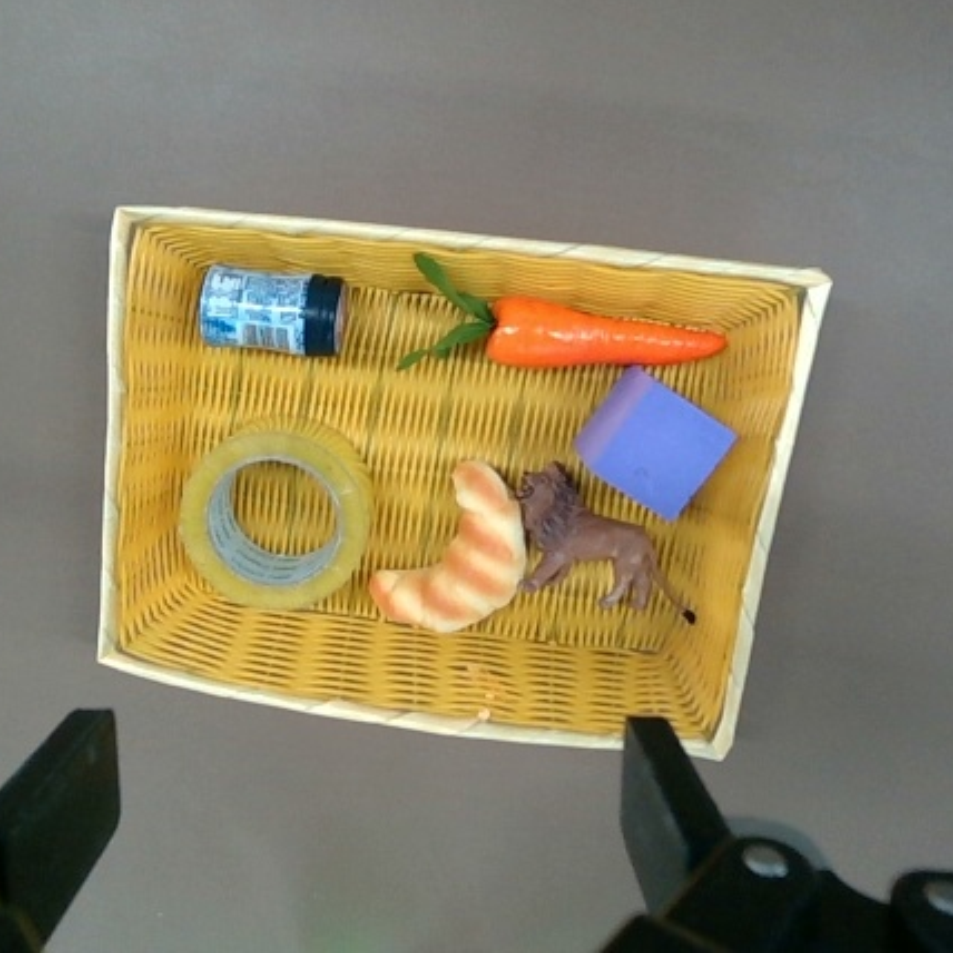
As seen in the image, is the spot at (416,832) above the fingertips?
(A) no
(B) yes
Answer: (A) no
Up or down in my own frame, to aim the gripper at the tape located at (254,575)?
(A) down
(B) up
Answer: (A) down
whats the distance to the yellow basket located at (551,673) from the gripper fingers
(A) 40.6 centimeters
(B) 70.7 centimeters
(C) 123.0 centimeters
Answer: (A) 40.6 centimeters
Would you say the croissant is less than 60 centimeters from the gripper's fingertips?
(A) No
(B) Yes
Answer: (B) Yes
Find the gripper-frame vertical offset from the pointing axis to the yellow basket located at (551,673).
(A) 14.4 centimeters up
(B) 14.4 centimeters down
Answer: (B) 14.4 centimeters down
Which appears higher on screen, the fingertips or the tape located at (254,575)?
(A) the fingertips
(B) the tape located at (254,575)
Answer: (B) the tape located at (254,575)
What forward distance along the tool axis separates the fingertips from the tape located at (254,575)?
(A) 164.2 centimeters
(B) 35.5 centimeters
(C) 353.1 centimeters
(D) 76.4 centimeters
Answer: (B) 35.5 centimeters
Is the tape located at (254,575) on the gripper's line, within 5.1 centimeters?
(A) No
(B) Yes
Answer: (A) No
